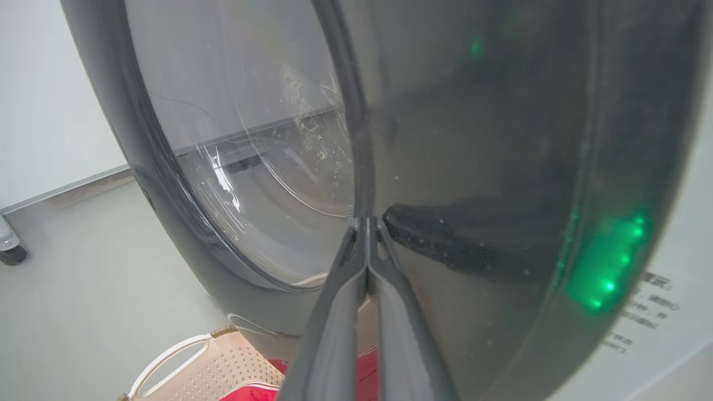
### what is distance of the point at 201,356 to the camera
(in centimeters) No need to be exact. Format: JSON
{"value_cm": 37}

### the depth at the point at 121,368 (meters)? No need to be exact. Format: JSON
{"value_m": 0.50}

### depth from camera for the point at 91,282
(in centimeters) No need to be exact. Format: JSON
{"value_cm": 65}

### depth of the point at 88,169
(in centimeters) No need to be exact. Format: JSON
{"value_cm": 86}

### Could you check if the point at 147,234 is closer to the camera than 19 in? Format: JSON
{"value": false}

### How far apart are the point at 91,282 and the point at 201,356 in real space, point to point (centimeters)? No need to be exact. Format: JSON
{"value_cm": 52}

